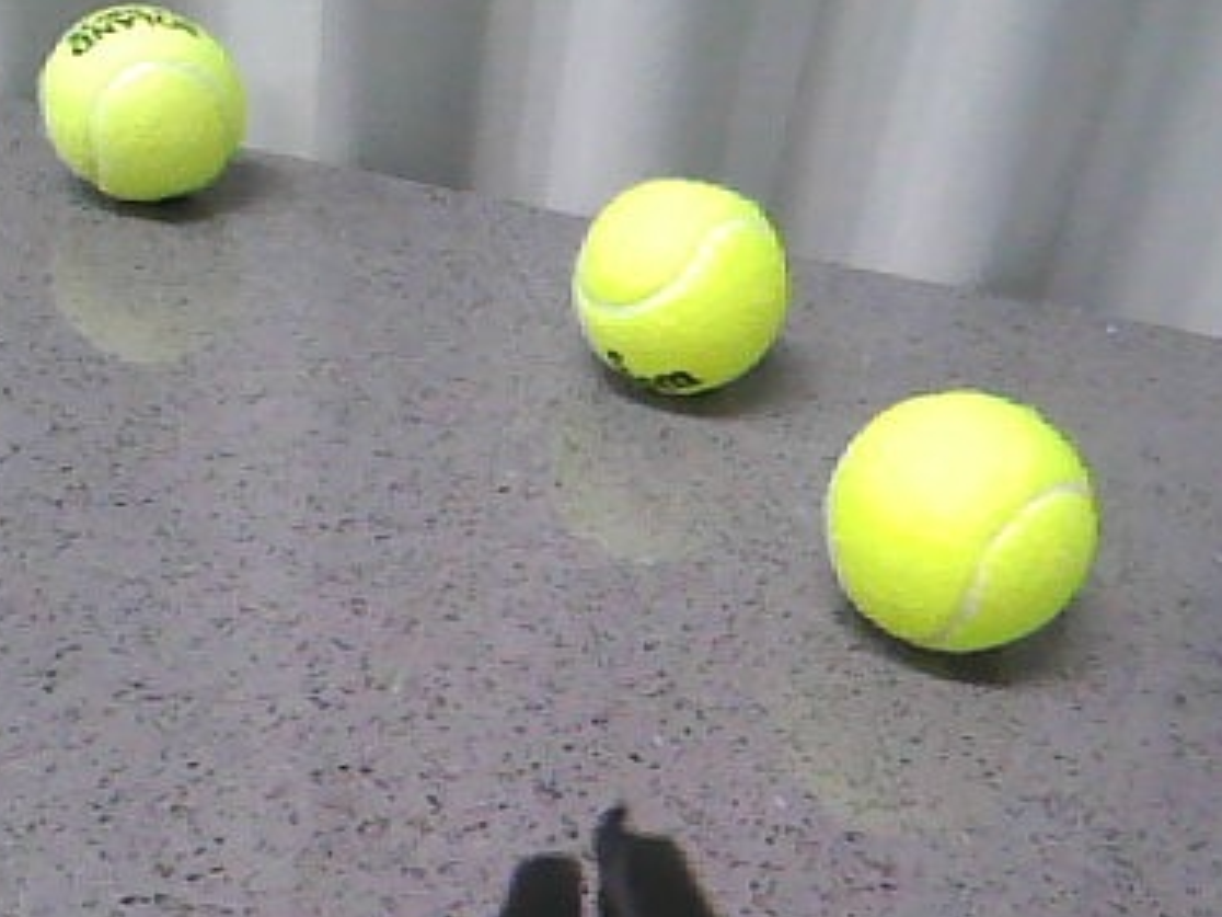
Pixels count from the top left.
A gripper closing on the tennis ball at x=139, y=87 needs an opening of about 6.8 centimeters.
